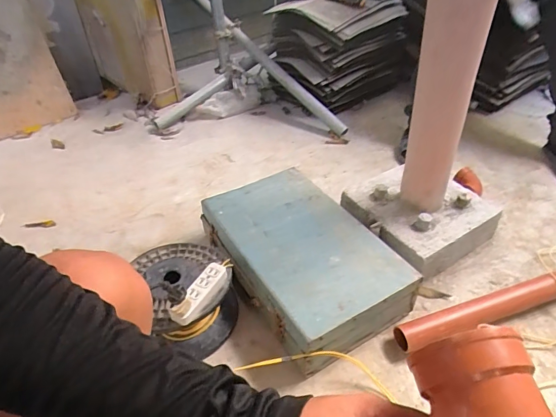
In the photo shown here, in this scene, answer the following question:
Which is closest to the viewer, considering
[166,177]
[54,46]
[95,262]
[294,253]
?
[95,262]

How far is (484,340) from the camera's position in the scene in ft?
0.660

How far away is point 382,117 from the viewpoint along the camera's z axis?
5.149ft

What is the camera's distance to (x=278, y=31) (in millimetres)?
1531

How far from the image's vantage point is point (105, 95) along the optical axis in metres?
1.849

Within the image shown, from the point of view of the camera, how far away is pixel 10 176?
137.7cm

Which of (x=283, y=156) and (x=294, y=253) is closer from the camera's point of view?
(x=294, y=253)

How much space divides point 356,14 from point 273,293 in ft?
3.559

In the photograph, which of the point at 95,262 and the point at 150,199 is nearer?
the point at 95,262

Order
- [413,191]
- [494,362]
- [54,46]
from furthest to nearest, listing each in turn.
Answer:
1. [54,46]
2. [413,191]
3. [494,362]

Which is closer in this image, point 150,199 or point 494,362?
point 494,362

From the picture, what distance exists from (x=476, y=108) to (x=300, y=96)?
71.0 centimetres

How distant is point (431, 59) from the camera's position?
756 mm

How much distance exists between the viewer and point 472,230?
3.127 feet

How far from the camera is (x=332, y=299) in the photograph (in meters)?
0.784

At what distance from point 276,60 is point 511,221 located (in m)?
1.010

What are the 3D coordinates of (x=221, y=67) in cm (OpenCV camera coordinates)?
(-23.2, -58.2, 162.2)

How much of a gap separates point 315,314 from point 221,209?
0.386 m

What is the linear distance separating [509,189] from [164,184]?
1096 mm

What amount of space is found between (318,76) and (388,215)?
688 mm

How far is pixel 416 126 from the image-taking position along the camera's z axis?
2.884 feet

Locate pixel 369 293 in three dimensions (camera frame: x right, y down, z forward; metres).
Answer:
(0.182, 0.169, 0.783)

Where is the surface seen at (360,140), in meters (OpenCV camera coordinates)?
(0.299, -0.247, 1.423)
